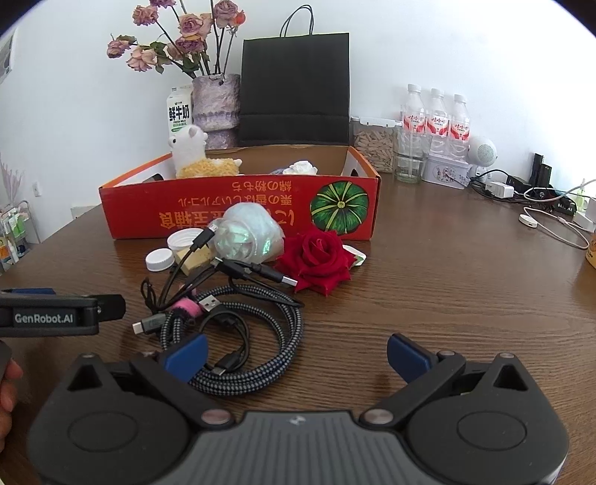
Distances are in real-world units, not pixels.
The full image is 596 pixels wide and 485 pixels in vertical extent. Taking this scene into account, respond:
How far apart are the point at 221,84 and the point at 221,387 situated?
65.1 cm

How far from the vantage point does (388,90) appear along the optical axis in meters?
0.562

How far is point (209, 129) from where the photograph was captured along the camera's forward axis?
1.929 ft

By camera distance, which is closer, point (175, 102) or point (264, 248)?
point (264, 248)

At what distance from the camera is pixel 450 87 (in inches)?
20.16

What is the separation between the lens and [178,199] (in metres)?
0.269

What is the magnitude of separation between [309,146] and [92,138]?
3.081ft

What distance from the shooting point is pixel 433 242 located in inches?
11.75

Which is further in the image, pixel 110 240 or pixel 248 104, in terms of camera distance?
pixel 248 104

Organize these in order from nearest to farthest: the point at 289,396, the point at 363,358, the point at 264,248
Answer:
the point at 289,396, the point at 363,358, the point at 264,248

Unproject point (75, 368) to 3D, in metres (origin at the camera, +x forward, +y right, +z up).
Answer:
(0.062, -0.070, -0.031)

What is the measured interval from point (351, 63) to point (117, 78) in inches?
30.78

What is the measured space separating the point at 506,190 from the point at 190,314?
665 mm

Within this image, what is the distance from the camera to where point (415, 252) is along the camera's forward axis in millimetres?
276

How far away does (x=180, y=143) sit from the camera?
1.236 ft

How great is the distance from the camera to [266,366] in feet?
0.460

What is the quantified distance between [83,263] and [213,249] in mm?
188

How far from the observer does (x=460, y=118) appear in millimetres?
523

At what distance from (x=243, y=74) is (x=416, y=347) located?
659 millimetres

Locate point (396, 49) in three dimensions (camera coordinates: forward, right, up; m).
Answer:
(0.495, 0.241, 0.545)

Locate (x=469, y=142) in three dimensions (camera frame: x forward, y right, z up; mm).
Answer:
(542, 424, 317)

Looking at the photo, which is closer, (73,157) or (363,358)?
(363,358)

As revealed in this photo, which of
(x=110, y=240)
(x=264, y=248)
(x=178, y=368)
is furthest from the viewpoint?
(x=110, y=240)
